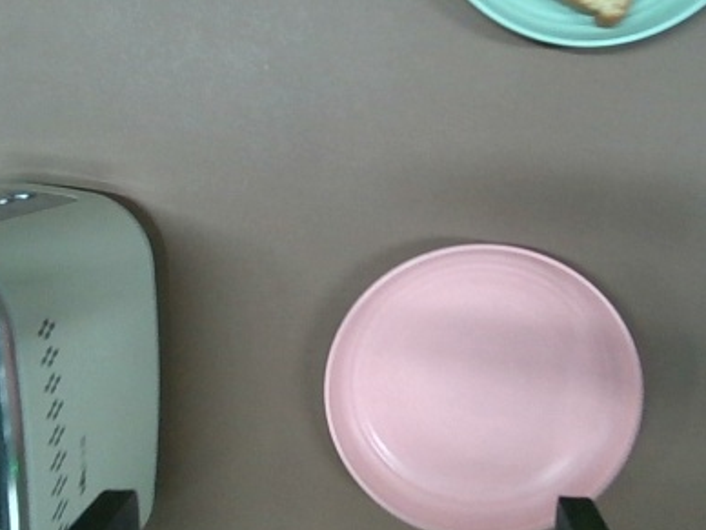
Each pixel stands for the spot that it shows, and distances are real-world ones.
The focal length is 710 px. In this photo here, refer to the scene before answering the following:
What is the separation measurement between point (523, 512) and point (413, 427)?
9.3 centimetres

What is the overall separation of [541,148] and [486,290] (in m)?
0.095

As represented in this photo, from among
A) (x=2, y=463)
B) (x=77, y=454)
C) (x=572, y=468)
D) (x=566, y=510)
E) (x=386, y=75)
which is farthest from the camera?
(x=572, y=468)

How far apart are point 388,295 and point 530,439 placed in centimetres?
13.6

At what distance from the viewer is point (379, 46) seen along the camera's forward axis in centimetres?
42.5

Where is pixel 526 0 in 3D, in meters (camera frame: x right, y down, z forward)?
(0.101, -0.153, 0.402)

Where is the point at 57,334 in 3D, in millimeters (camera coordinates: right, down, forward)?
(-139, 33, 340)

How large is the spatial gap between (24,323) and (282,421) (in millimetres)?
211

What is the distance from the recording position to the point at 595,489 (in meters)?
0.451

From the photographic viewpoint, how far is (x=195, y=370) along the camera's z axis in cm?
48.4

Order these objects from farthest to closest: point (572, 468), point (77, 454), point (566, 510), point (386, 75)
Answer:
point (572, 468) → point (386, 75) → point (77, 454) → point (566, 510)

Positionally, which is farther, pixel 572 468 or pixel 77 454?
pixel 572 468

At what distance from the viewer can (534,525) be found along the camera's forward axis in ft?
1.514

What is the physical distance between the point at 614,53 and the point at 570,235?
11.2 centimetres

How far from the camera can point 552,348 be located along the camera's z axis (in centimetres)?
44.8

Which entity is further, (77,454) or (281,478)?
(281,478)

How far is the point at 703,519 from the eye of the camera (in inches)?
18.22

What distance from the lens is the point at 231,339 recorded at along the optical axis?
47.6cm

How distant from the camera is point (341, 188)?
44.7 cm

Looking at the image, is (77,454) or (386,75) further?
(386,75)

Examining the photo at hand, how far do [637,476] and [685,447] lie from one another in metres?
0.037

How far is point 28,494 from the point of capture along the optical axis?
324 millimetres

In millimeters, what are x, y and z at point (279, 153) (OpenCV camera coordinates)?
(-46, -70, 446)
